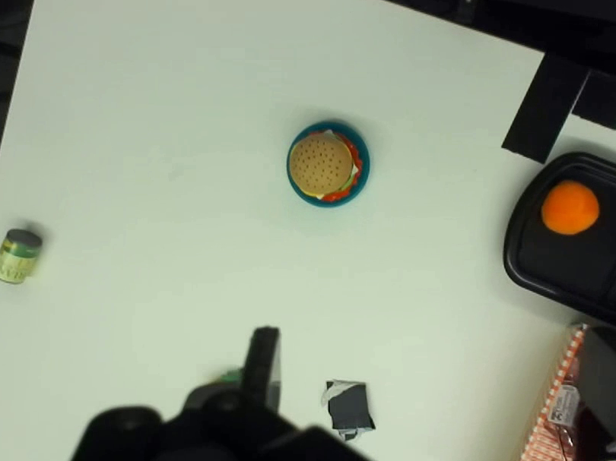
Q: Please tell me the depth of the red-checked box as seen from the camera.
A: About 64.3 centimeters
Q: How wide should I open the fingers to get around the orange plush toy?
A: About 5.6 centimeters
